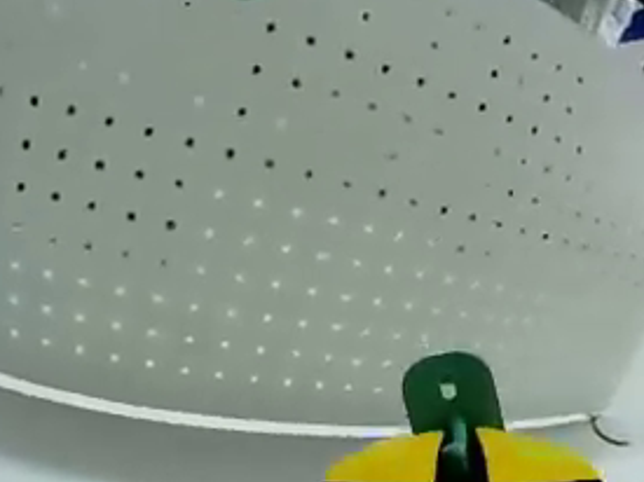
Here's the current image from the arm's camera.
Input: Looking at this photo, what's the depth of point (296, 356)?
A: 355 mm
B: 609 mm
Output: A
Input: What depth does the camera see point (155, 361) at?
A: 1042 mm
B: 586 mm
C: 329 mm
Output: C
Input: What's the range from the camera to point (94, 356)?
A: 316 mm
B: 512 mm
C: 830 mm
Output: A
